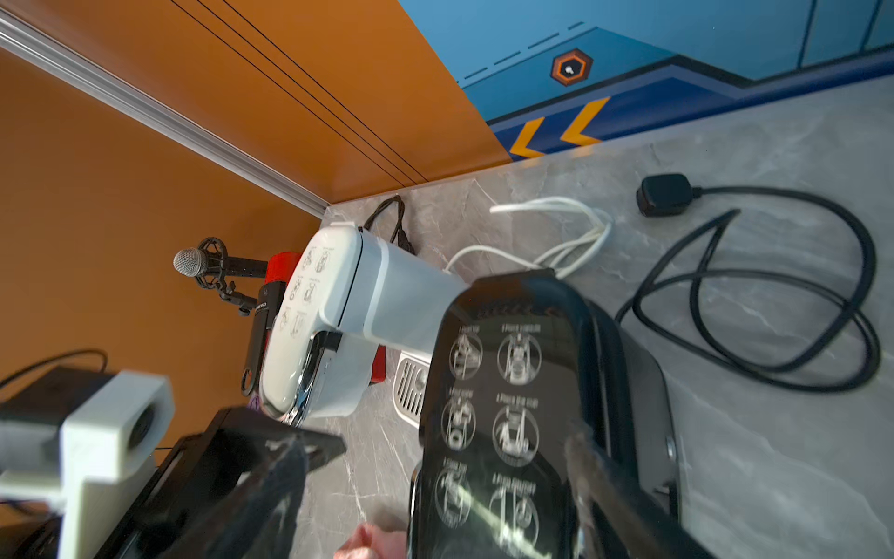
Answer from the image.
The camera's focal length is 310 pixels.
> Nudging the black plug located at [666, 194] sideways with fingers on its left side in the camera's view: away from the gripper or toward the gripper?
away from the gripper
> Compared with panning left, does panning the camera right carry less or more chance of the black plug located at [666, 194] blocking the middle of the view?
more
